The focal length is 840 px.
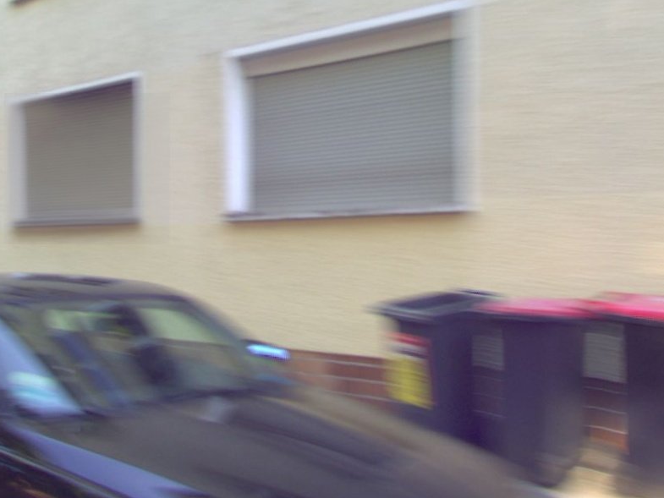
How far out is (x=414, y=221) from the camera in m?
6.52

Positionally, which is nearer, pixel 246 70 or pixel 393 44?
pixel 393 44

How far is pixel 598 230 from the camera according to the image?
18.7ft

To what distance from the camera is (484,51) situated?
6158 millimetres

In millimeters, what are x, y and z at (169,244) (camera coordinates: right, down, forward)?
(-1596, -39, 8151)

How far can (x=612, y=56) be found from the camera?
5622 mm

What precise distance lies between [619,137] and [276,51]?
128 inches

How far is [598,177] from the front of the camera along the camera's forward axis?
569 centimetres

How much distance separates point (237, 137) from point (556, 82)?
304 centimetres

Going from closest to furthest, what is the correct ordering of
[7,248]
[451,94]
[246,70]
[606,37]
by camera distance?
1. [606,37]
2. [451,94]
3. [246,70]
4. [7,248]

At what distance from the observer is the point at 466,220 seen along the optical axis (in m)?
6.26

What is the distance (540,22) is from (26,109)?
650 cm

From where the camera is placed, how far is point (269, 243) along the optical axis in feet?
24.3

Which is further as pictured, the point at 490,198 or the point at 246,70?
the point at 246,70

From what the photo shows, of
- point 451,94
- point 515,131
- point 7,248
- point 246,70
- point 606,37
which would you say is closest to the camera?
point 606,37

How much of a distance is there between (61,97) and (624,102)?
21.2ft

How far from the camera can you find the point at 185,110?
8.00 meters

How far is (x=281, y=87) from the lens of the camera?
295 inches

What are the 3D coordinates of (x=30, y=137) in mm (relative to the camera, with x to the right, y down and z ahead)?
(-3652, -1321, 9958)

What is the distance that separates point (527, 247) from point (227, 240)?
2869 millimetres

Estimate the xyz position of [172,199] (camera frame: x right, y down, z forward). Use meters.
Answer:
(-1.56, -0.47, 8.14)

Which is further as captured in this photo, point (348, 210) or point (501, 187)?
point (348, 210)

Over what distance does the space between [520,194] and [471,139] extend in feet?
1.82
